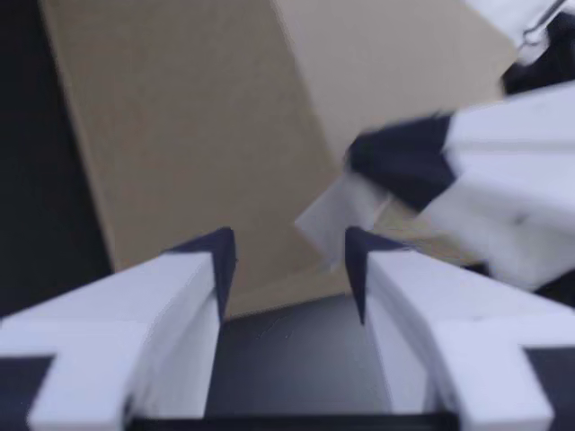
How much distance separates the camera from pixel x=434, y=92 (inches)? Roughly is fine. 11 in
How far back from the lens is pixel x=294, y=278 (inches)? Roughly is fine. 8 in
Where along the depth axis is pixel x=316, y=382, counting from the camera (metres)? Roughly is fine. 0.33 m
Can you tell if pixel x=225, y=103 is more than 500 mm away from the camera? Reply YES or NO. NO
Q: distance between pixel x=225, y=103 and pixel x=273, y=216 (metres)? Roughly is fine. 0.04 m
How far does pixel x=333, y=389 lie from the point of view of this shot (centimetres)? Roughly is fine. 34 cm
